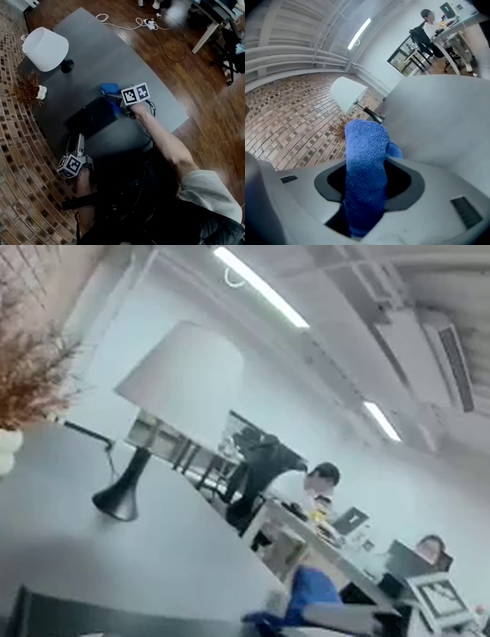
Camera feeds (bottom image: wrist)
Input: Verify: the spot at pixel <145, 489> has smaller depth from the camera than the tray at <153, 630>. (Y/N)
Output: N
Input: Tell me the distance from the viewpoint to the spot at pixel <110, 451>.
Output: 831 mm
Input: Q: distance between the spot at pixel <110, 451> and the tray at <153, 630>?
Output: 754 mm
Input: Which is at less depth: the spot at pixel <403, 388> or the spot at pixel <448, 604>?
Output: the spot at pixel <448, 604>
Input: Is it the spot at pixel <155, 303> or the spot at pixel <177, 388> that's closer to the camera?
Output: the spot at pixel <177, 388>
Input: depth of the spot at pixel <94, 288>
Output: 2935 mm
